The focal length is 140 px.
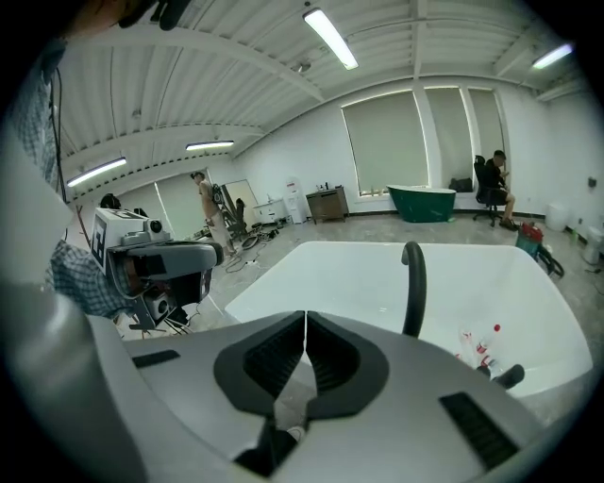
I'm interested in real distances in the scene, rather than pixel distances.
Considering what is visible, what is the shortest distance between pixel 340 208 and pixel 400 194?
1321 mm

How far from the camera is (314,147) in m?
3.367

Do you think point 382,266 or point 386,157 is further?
point 386,157

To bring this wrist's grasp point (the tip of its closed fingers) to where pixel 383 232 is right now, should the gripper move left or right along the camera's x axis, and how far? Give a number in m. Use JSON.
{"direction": "right", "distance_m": 1.433}

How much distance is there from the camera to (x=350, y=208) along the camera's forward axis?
3595mm

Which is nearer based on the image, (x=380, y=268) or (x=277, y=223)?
(x=380, y=268)

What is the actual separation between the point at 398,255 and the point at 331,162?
3.293m

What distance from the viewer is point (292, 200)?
410.3 centimetres

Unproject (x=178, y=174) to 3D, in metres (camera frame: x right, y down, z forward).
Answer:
(-3.990, -2.158, 3.448)

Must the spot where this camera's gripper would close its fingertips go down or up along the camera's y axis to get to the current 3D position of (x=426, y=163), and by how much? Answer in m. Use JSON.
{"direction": "up", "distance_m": 1.754}

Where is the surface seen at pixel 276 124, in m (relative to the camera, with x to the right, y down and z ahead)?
(-0.801, -3.369, 3.384)

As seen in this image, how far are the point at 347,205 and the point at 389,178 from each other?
3.974 ft

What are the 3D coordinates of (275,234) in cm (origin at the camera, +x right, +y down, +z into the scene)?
(-77.2, -19.2, 376.8)

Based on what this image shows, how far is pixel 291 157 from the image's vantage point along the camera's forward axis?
3.788 metres

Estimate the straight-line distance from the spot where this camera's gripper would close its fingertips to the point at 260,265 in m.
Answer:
2.524

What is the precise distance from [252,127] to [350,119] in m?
2.741

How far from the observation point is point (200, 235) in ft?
14.006

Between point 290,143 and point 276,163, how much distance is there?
2.536 ft

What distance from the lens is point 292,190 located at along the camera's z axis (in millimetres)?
4006

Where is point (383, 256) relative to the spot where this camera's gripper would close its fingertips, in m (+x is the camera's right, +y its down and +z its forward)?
(0.522, 0.041, 0.749)

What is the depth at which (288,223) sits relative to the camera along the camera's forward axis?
459.8 cm

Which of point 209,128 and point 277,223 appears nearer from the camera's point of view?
point 209,128

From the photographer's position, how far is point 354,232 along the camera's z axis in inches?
106.19

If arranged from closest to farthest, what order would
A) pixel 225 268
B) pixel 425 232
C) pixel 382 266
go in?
1. pixel 382 266
2. pixel 425 232
3. pixel 225 268

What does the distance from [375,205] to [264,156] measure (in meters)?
3.699

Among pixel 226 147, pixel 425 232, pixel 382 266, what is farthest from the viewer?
pixel 226 147

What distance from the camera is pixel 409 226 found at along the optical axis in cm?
228.5
